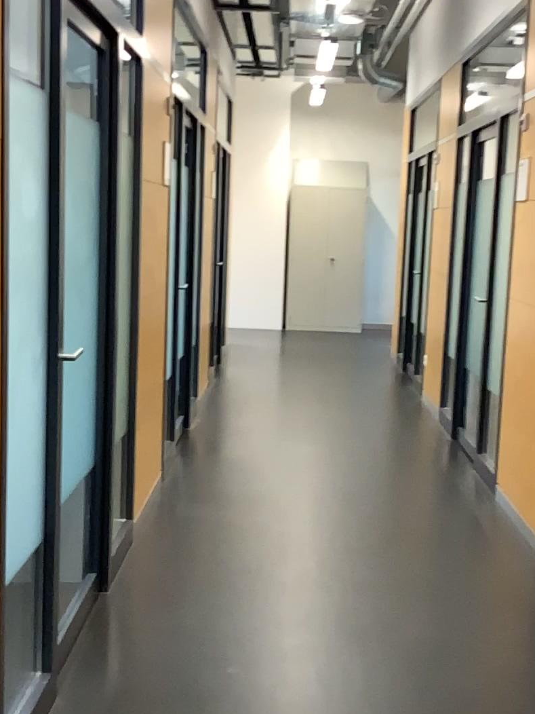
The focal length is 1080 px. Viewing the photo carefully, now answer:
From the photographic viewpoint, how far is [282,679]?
3349mm

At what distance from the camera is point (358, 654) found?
140 inches

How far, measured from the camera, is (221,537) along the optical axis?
4.75 metres

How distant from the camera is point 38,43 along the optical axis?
2806 mm

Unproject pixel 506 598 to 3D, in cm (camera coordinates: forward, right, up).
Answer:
(416, 93, -94)

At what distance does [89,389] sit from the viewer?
12.8 ft

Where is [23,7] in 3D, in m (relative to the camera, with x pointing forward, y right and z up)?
(2.54, -0.57, 0.81)

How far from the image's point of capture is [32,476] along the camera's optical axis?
2919mm

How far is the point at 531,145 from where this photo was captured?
16.2ft

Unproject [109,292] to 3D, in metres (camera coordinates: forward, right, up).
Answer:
(4.01, -0.58, 0.24)

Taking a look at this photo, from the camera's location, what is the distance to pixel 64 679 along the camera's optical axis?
3.31 m

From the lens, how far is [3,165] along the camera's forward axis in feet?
7.97
